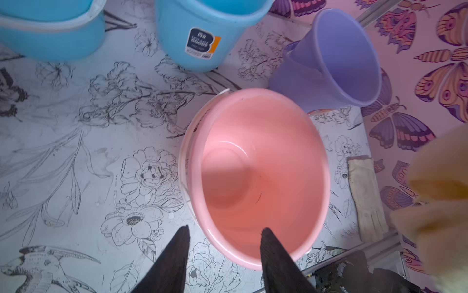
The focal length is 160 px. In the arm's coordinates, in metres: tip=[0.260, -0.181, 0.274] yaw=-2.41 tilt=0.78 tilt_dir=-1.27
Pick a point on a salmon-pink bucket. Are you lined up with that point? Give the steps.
Salmon-pink bucket: pixel (254, 175)
Where the gripper would land if it went straight down: (195, 213)
Error right in the image ~ 0.161 m
Error up in the image ~ 0.046 m
Image right, in the arm's axes = (cos(yaw), sin(yaw)) = (cos(-2.41), sin(-2.41)) = (-0.744, -0.668)
Image up, in the arm's axes = (-sin(yaw), cos(yaw)) = (0.668, -0.744)
Move = error right * image right + error up * image up = 0.161 * (-0.744, -0.668) + 0.046 * (0.668, -0.744) = (-0.089, -0.142) m
Goal = tip + move = (0.260, -0.181) + (-0.089, -0.142) = (0.171, -0.323) m
Length of the move = sqrt((-0.089)**2 + (-0.142)**2) = 0.168 m
Lined up (within 0.02 m)? 0.168 >= 0.02, so no
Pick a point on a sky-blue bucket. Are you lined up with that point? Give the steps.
Sky-blue bucket: pixel (202, 27)
Where the gripper would land if it went straight down: (195, 213)
Error right in the image ~ 0.005 m
Error up in the image ~ 0.240 m
Image right, in the arm's axes = (cos(yaw), sin(yaw)) = (cos(-2.41), sin(-2.41)) = (-0.744, -0.668)
Image up, in the arm's axes = (-sin(yaw), cos(yaw)) = (0.668, -0.744)
Move = error right * image right + error up * image up = 0.005 * (-0.744, -0.668) + 0.240 * (0.668, -0.744) = (0.157, -0.182) m
Goal = tip + move = (0.260, -0.181) + (0.157, -0.182) = (0.417, -0.363) m
Length of the move = sqrt(0.157**2 + (-0.182)**2) = 0.240 m
Lined up (within 0.02 m)? 0.240 >= 0.02, so no
